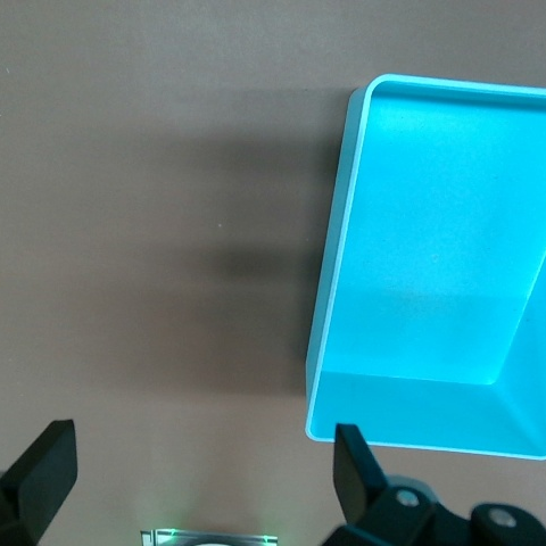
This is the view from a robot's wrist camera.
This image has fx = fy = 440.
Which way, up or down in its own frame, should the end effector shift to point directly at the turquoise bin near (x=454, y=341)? Down.
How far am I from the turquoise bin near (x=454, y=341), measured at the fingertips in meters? 0.401 meters.
